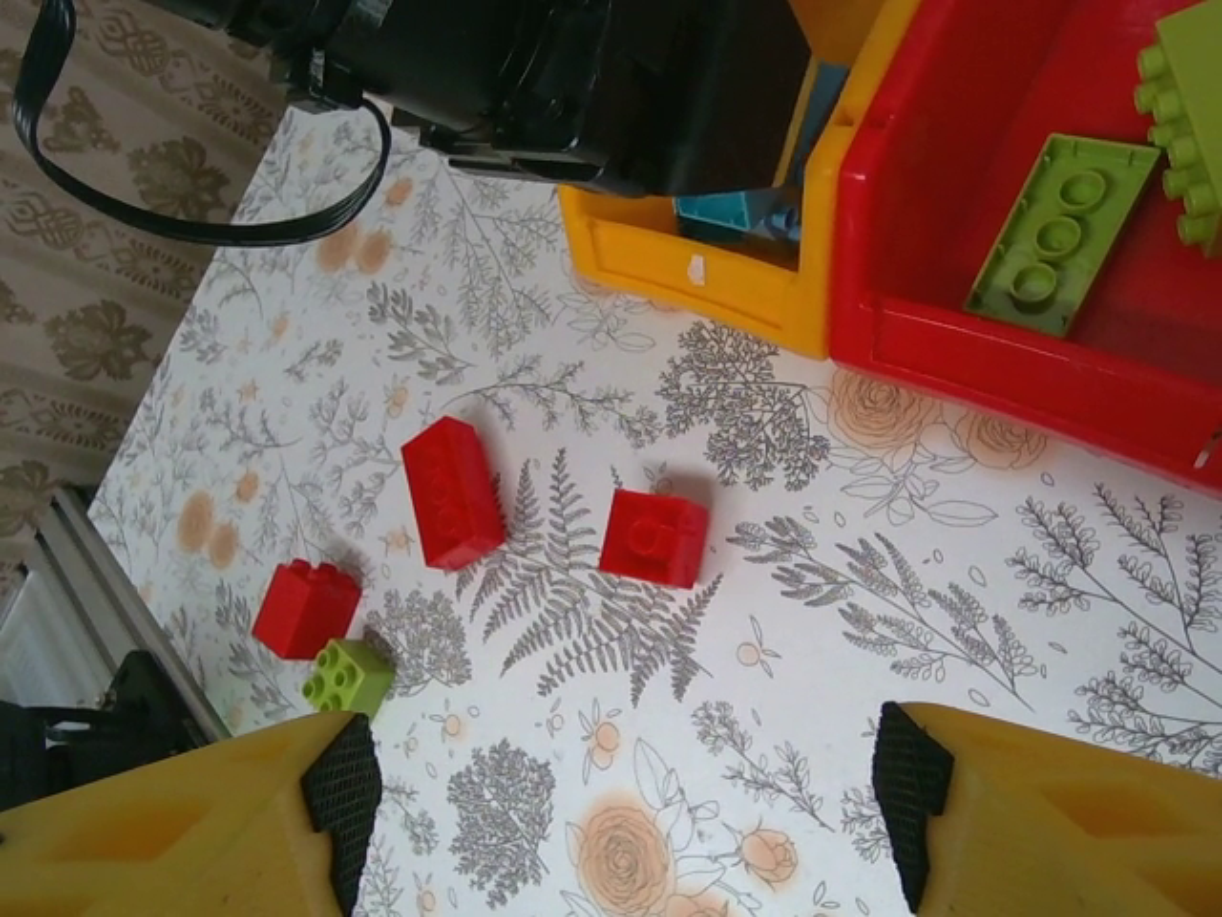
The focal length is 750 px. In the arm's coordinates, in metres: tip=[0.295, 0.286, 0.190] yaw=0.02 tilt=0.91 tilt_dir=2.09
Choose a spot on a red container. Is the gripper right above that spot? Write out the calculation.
Red container: pixel (990, 77)
Going straight down, the gripper lands at: (913, 720)
Gap right in the picture ≈ 0.059 m
Gap up in the picture ≈ 0.192 m
Picture right, in the arm's axes = (cos(yaw), sin(yaw)) = (cos(0.02), sin(0.02)) = (1.000, 0.020)
Picture up, in the arm's axes = (-sin(yaw), cos(yaw)) = (-0.020, 1.000)
Move = gap right × picture right + gap up × picture up = 0.059 × (1.000, 0.020) + 0.192 × (-0.020, 1.000) = (0.055, 0.193) m
Target = tip + move = (0.295, 0.286) + (0.055, 0.193) = (0.350, 0.479) m
Distance to move = √(0.055² + 0.193²) = 0.201 m
Lined up (within 0.02 m)? 0.201 ≥ 0.02, so no
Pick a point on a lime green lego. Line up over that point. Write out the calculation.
Lime green lego: pixel (1083, 186)
Going straight down, the gripper lands at: (913, 720)
Gap right in the picture ≈ 0.077 m
Gap up in the picture ≈ 0.158 m
Picture right, in the arm's axes = (cos(yaw), sin(yaw)) = (cos(0.02), sin(0.02)) = (1.000, 0.020)
Picture up, in the arm's axes = (-sin(yaw), cos(yaw)) = (-0.020, 1.000)
Move = gap right × picture right + gap up × picture up = 0.077 × (1.000, 0.020) + 0.158 × (-0.020, 1.000) = (0.074, 0.160) m
Target = tip + move = (0.295, 0.286) + (0.074, 0.160) = (0.369, 0.446) m
Distance to move = √(0.074² + 0.160²) = 0.176 m
Lined up to begin with (within 0.02 m)? 0.176 ≥ 0.02, so no
